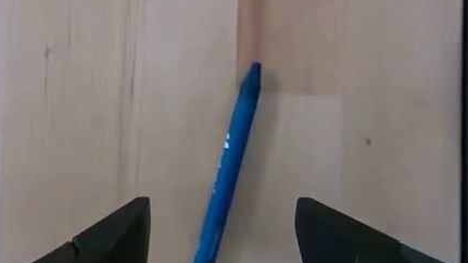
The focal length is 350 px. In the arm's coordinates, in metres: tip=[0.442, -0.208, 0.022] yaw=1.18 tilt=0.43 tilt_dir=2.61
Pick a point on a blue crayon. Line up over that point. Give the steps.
Blue crayon: pixel (226, 177)
Where the gripper would land: (220, 209)
Offset right in the image ≈ 0.002 m
Offset up in the image ≈ 0.013 m
Image right, in the arm's axes = (cos(yaw), sin(yaw)) = (cos(1.18), sin(1.18)) = (0.381, 0.925)
Image up, in the arm's axes = (-sin(yaw), cos(yaw)) = (-0.925, 0.381)
Move = offset right × image right + offset up × image up = 0.002 × (0.381, 0.925) + 0.013 × (-0.925, 0.381) = (-0.011, 0.007) m
Target = tip + move = (0.442, -0.208) + (-0.011, 0.007) = (0.431, -0.201) m
Distance to move = √((-0.011)² + 0.007²) = 0.013 m
Lined up to begin with (within 0.02 m)? 0.013 < 0.02, so yes
